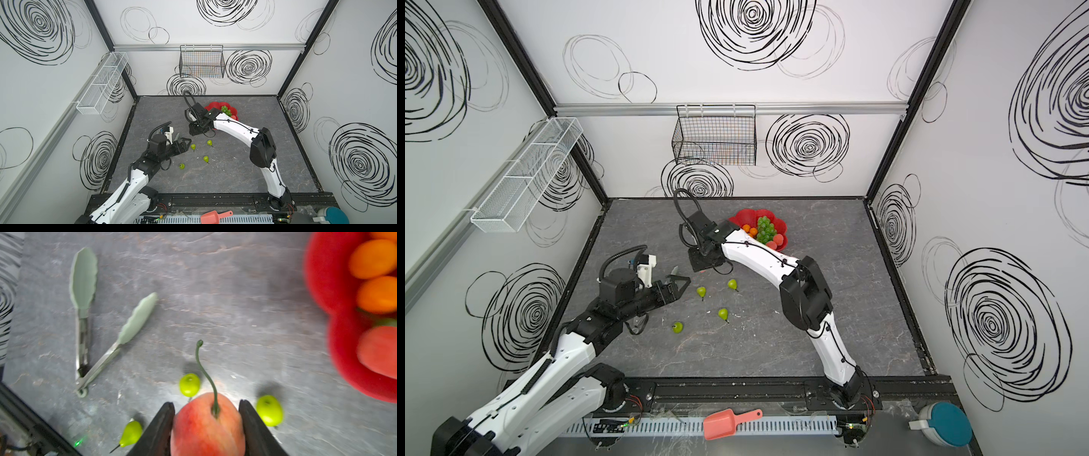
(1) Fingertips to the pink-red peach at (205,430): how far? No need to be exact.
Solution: 25mm
